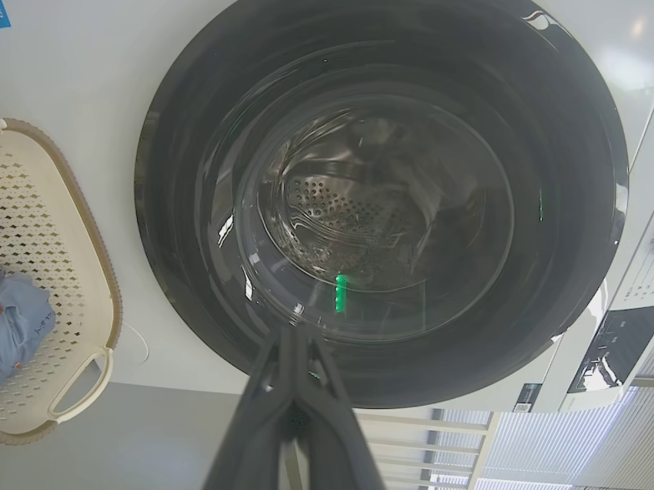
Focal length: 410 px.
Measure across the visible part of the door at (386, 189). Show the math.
Actual size ≈ 44.1 cm
Edge pixels: (134, 189), (615, 189)
Size in pixels = 615 - 134 = 481 px
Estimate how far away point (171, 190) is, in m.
0.408
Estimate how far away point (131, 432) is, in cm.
79.2
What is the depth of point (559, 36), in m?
0.292
